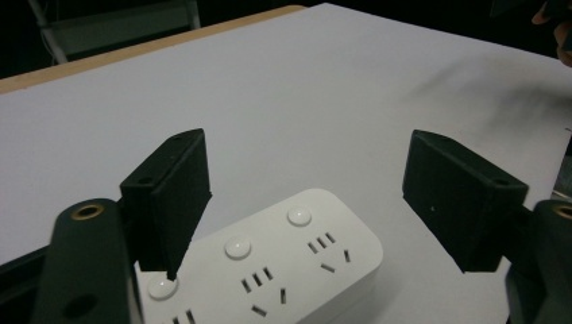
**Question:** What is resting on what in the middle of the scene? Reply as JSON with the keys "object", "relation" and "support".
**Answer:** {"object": "white power strip", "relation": "on", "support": "white tabletop"}

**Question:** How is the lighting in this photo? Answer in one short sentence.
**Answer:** The lighting is rather dim, and the background is very dark.

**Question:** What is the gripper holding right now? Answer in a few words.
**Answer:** Nothing, it's open and empty

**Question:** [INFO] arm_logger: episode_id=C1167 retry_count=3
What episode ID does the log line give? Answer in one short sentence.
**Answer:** The episode ID is C1167.

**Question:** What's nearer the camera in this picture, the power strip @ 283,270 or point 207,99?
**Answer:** Between the power strip @ 283,270 and point 207,99, the one more in the foreground is the power strip @ 283,270.

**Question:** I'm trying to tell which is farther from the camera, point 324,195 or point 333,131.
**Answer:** Of point 324,195 and point 333,131, the more distant from the viewpoint is point 333,131.

